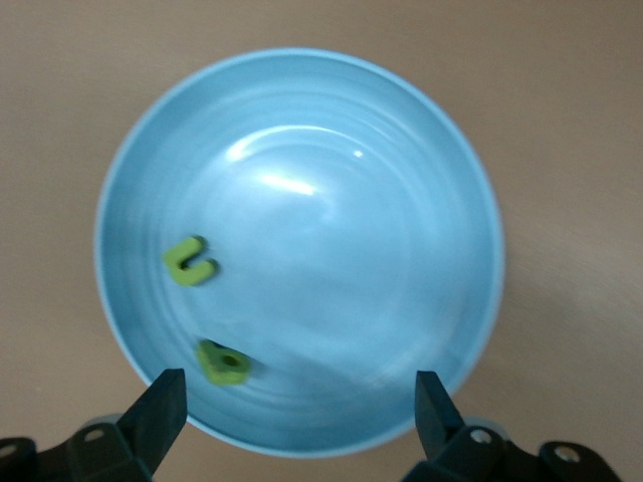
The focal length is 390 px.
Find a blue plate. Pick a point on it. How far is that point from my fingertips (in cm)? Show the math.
Where the fingertips would meet: at (300, 392), depth ≈ 16.4 cm
Blue plate: at (331, 251), depth ≈ 20.5 cm
Forward = object depth - fingertip depth = 20.5 - 16.4 = 4.1 cm
Right of the fingertips ≈ 1.4 cm
Down from the fingertips ≈ -5.9 cm
Straight-line distance = sqrt(forward^2 + right^2 + down^2) = sqrt(4.1^2 + 1.4^2 + (-5.9)^2) = 7.3 cm
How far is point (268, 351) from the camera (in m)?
0.21
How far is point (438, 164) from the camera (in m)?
0.18
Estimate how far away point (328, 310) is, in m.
0.21
